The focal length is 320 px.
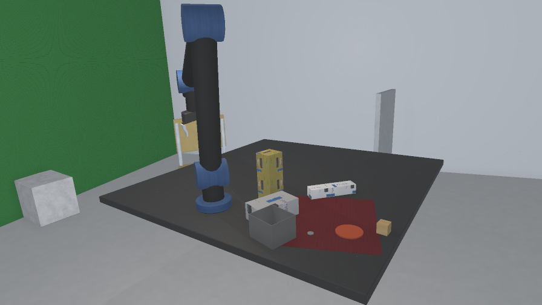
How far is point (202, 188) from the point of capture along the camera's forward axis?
3.906 feet

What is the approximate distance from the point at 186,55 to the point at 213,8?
27.5 centimetres

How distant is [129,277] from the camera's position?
6.569ft

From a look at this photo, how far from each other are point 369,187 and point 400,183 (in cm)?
14.9

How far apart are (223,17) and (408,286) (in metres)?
1.715

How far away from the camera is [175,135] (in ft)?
8.618

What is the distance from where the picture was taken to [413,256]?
209.2 centimetres

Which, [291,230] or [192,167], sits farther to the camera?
[192,167]

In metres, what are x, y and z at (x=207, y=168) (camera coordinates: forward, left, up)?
(1.169, 0.230, -0.058)

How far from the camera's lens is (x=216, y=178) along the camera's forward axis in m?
1.180

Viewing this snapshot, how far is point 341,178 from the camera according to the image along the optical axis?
4.954 ft

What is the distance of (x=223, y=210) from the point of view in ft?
3.956

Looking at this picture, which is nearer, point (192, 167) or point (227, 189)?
point (227, 189)

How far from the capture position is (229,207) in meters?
1.230

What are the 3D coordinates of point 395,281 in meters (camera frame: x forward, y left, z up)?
(1.865, -0.722, -0.750)

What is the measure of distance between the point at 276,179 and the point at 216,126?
30.4cm

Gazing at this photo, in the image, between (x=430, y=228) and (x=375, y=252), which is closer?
(x=375, y=252)
